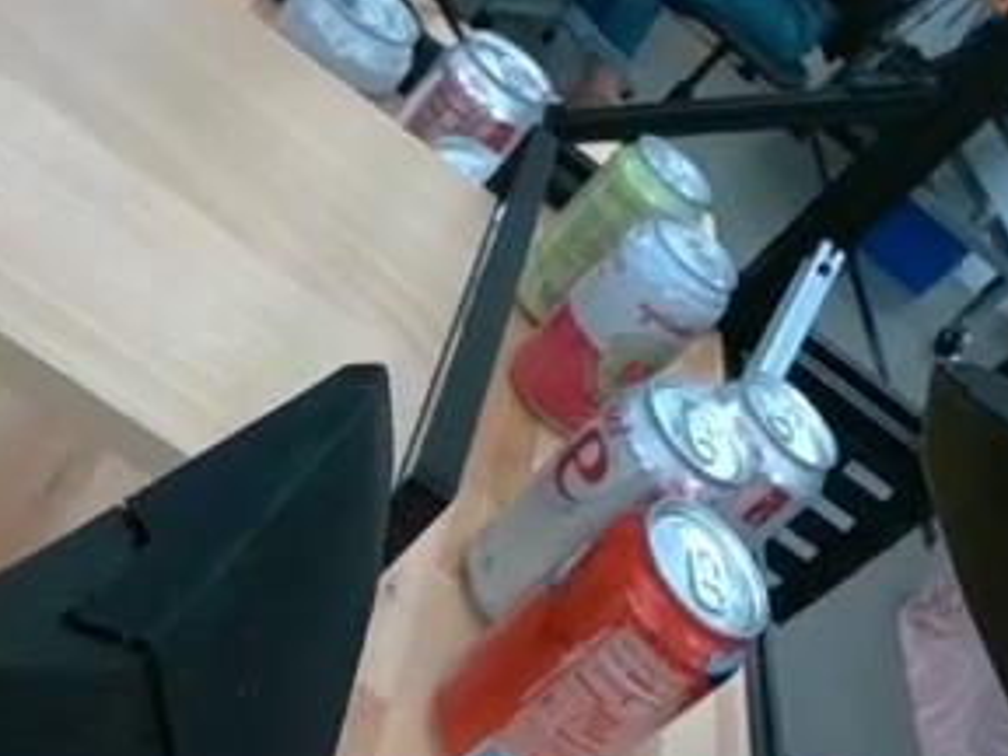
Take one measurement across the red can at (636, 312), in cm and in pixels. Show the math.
Actual span ≈ 12.8 cm
Opposite edges: (536, 413), (712, 238)
Span in pixels = sqrt((712 - 536)^2 + (413 - 238)^2) = 248 px
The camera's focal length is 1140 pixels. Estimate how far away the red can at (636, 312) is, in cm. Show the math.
Depth = focal length * actual span / span in pixels = 1140 * 12.8 / 248 = 58.8 cm
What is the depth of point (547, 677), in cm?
37.4
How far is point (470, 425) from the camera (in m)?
0.249
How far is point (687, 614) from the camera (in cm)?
34.9
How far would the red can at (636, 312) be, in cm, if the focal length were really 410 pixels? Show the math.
Depth = focal length * actual span / span in pixels = 410 * 12.8 / 248 = 21.2 cm
